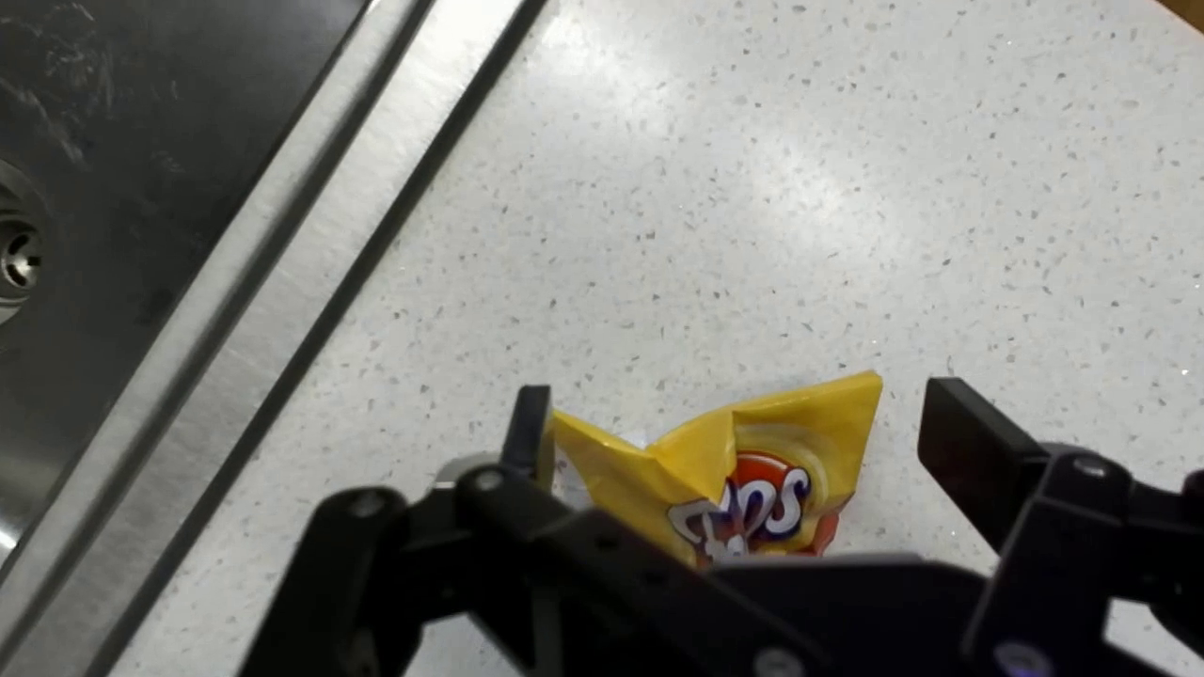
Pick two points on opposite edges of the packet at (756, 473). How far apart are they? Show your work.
Real span: about 8.4 cm
Edges: (588, 495), (861, 461)
Apparent span = sqrt((861 - 588)^2 + (495 - 461)^2) = 275 px
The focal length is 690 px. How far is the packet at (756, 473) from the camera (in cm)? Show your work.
Distance = focal length * real span / apparent span = 690 * 8.4 / 275 = 21.1 cm
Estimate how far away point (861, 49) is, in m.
0.25
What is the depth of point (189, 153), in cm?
35.3
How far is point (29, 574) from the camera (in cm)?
23.1
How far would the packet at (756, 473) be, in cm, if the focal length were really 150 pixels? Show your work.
Distance = focal length * real span / apparent span = 150 * 8.4 / 275 = 4.6 cm
